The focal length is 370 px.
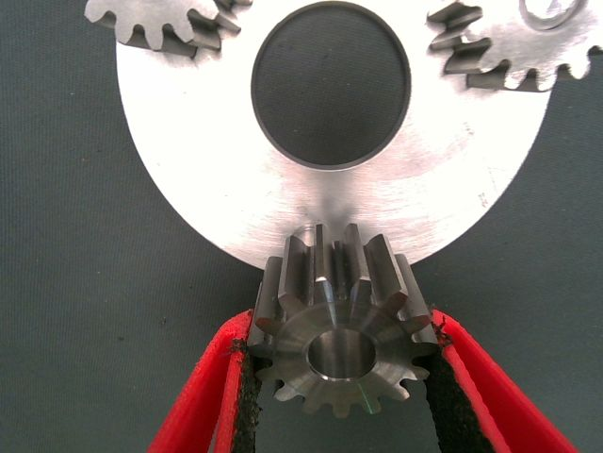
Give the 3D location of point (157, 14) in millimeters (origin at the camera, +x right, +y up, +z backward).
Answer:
(-36, 54, -89)

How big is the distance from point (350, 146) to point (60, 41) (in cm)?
10.4

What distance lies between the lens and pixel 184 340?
0.165 m

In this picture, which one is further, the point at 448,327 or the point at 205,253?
the point at 205,253

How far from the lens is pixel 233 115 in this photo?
123mm

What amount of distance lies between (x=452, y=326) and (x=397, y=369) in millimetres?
16

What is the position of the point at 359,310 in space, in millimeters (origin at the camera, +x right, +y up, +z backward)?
(12, -16, -76)

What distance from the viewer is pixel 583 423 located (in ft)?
0.590

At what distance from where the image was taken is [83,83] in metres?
0.124

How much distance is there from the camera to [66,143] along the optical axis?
5.22 inches

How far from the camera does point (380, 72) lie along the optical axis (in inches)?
4.73

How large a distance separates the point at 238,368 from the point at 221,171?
0.077m

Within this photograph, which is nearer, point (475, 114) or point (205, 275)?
point (475, 114)

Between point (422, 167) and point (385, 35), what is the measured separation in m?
0.045

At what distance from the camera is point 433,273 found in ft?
0.482

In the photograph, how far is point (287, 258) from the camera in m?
0.089

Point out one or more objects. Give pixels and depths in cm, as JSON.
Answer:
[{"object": "flat shiny round metal disc", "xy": [198, 159], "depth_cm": 12.8}]

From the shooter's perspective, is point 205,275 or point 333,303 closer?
point 333,303
